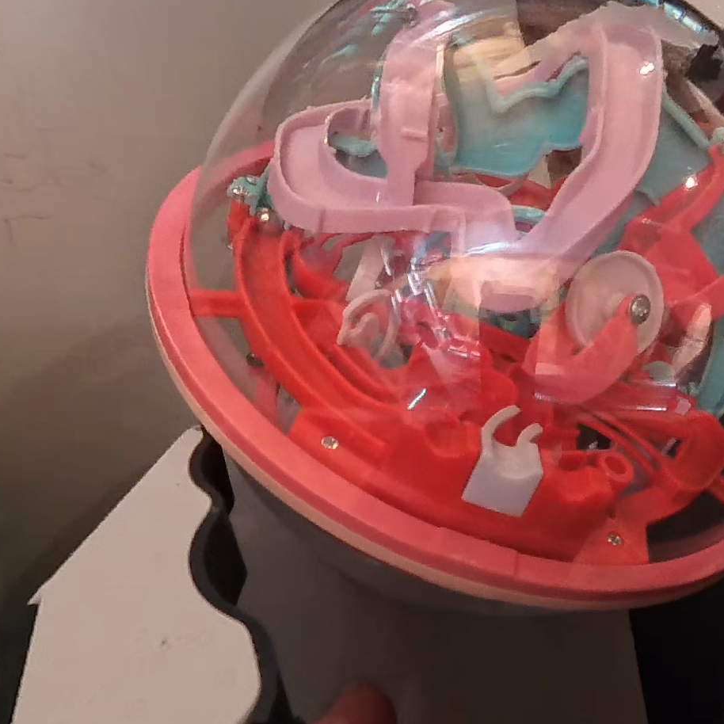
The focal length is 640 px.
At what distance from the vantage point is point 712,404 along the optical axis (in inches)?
4.05

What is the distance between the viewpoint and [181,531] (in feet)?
0.328

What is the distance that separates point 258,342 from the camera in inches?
4.37

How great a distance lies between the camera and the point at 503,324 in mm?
99

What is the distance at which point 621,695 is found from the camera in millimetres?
206

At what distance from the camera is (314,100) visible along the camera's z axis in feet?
0.404

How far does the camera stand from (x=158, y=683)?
0.074 meters

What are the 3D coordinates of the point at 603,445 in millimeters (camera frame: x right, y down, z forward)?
(40, 14, 98)

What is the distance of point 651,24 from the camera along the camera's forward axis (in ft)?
0.398

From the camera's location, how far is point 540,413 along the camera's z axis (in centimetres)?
9.7
